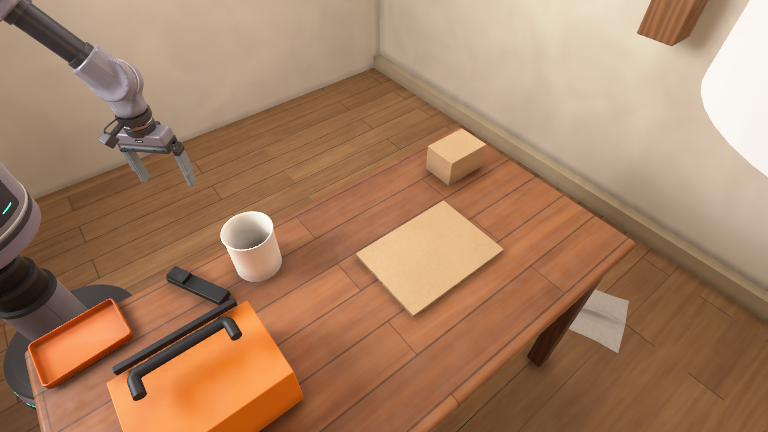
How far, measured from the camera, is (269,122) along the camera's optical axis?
8.749 ft

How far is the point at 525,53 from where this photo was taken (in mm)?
2109

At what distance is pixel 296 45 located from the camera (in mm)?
2632

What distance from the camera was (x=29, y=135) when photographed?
2026 mm

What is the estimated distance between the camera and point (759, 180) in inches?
61.52

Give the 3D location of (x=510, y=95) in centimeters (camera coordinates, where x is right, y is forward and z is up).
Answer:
(69.4, 230.8, 66.1)

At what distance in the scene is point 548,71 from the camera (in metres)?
2.05

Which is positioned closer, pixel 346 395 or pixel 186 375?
pixel 186 375

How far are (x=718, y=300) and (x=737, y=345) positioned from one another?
205 mm

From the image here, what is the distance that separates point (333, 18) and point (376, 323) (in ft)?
7.63

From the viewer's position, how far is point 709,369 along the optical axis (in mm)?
1588

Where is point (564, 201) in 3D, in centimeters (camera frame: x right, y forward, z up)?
(50.7, 118.2, 4.1)

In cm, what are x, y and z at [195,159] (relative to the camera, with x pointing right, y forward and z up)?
(-108.6, 242.3, 32.5)

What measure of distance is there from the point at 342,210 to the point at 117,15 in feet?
5.46

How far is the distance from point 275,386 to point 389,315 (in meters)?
0.31

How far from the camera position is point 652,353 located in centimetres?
163.1

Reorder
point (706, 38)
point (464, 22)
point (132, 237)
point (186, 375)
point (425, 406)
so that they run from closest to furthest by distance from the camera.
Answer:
point (186, 375)
point (425, 406)
point (706, 38)
point (132, 237)
point (464, 22)

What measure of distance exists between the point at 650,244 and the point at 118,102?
7.043ft

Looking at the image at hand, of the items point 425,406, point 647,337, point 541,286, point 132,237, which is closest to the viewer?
point 425,406

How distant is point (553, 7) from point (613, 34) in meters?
0.30

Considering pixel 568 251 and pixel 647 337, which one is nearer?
pixel 568 251

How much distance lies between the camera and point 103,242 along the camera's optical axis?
79.13 inches

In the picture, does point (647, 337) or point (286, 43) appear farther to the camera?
point (286, 43)
